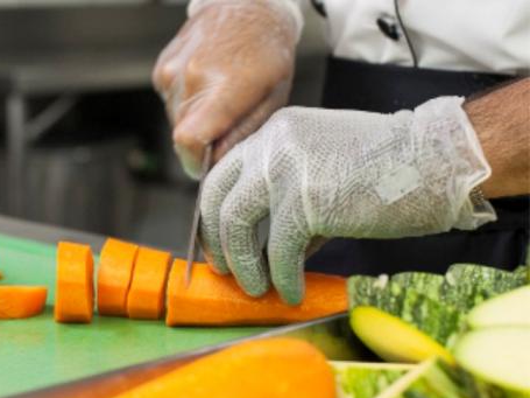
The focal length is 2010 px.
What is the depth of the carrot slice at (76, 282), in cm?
113.6
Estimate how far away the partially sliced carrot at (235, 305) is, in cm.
113.6
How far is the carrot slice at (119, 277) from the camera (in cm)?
115.1
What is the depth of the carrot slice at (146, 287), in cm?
114.8
